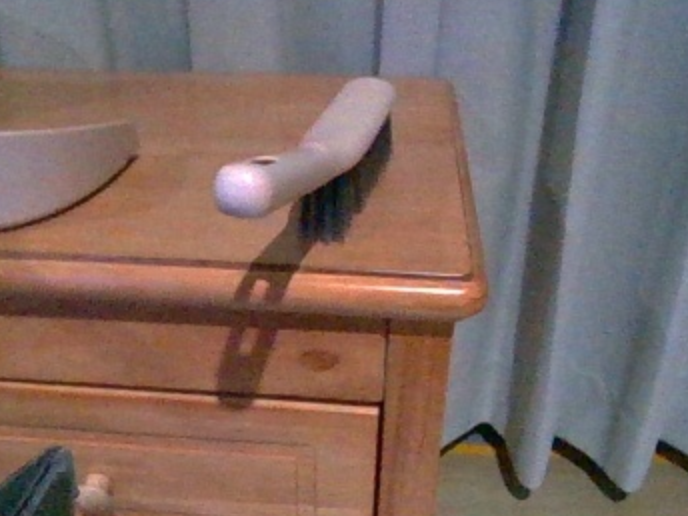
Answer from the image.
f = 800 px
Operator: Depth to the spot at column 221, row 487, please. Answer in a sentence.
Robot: From the viewpoint of this photo, the spot at column 221, row 487 is 20.9in away.
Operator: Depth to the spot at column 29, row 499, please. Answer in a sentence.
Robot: From the viewpoint of this photo, the spot at column 29, row 499 is 3.4in away.
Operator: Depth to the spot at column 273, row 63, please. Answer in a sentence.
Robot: From the viewpoint of this photo, the spot at column 273, row 63 is 31.0in away.
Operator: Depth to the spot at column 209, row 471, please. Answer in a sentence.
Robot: From the viewpoint of this photo, the spot at column 209, row 471 is 20.6in away.
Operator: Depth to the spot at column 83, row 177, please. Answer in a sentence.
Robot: From the viewpoint of this photo, the spot at column 83, row 177 is 19.4in away.
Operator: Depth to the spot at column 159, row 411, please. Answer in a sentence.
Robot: From the viewpoint of this photo, the spot at column 159, row 411 is 19.6in away.
